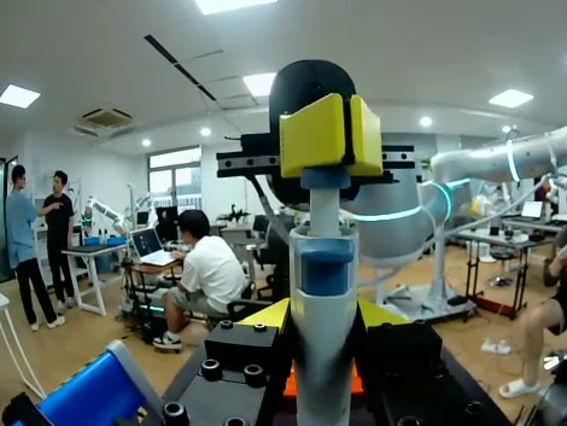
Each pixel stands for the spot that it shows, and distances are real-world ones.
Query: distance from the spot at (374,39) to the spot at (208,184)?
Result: 4.41 metres
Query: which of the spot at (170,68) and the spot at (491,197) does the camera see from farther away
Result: the spot at (491,197)
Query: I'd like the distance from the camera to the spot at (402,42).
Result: 1.92 metres
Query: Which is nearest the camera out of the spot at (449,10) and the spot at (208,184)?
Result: the spot at (449,10)
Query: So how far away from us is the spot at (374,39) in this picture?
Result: 1.93 metres
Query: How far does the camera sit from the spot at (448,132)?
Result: 4.82 metres
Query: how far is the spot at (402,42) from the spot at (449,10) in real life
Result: 0.69 metres
